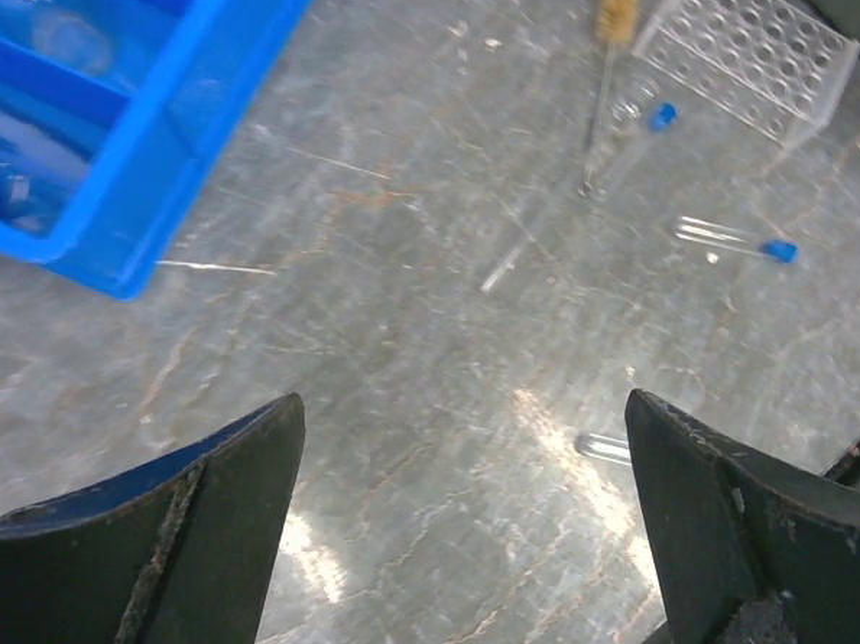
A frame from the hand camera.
From the camera's view, which side of the gripper, right or left, is the same side the blue-capped test tube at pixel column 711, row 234 is on? right
To bring the blue-capped test tube within the gripper's grasp, should the gripper travel toward the camera image's right side? yes
